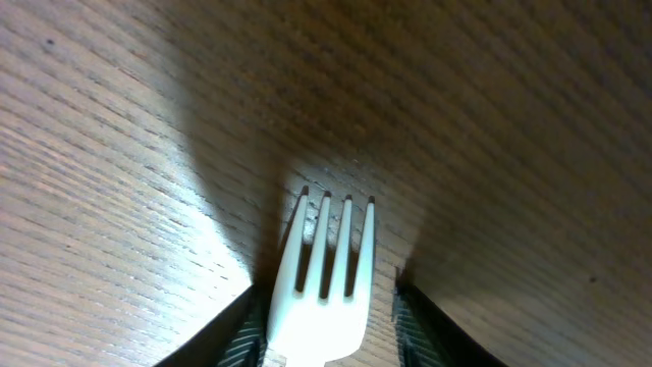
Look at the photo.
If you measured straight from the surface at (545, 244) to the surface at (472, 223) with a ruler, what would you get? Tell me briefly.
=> Around 2.3 cm.
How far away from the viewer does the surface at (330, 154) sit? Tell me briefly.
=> Roughly 7.3 cm from the viewpoint.
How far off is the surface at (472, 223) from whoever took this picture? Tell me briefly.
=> Somewhere near 8.3 cm.
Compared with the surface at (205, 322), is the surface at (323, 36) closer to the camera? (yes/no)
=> Yes.
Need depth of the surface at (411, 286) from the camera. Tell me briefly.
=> 8.8 cm, roughly.
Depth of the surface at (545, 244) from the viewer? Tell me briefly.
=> About 8.7 cm from the camera.
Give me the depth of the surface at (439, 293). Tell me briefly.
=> Roughly 9.7 cm from the viewpoint.
